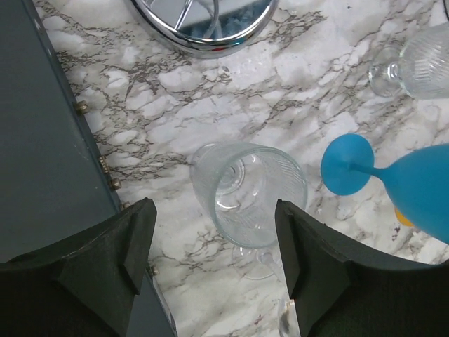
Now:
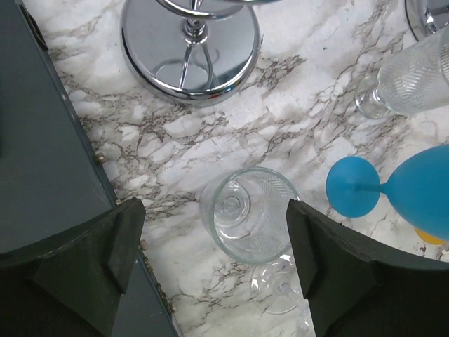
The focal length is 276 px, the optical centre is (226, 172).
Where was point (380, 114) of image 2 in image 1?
[390, 92]
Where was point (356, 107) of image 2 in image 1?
[368, 81]
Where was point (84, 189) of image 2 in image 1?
[63, 143]
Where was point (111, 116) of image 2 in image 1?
[97, 56]
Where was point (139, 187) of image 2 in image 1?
[125, 143]
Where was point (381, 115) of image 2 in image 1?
[390, 93]
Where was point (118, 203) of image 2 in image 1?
[102, 161]
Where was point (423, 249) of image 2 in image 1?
[397, 230]
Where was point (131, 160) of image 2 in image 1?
[118, 111]
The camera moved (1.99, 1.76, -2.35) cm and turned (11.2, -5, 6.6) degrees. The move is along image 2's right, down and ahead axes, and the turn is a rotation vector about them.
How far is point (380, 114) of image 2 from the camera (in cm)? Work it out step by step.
Match in image 1: (390, 92)
Lens distortion: small
Corrected for the turn = (390, 92) rotated by (-11.2, 5, -6.6) degrees = (409, 126)
Disparity in x = 409 - 380 = 29 px
Pixels from centre = 409 - 226 = 183 px
Depth = (focal length * move right - pixels from centre * move ahead) / disparity = (276 * 1.99 - 183 * (-2.35)) / 29 = (549.24 - (-430.05)) / 29 = 979.29 / 29 = 33.8 cm
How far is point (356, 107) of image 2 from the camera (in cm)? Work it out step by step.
Match in image 1: (368, 81)
Lens distortion: small
Corrected for the turn = (368, 81) rotated by (-11.2, 5, -6.6) degrees = (383, 118)
Disparity in x = 383 - 356 = 27 px
Pixels from centre = 383 - 226 = 157 px
Depth = (focal length * move right - pixels from centre * move ahead) / disparity = (276 * 1.99 - 157 * (-2.35)) / 27 = (549.24 - (-368.95)) / 27 = 918.19 / 27 = 34.0 cm
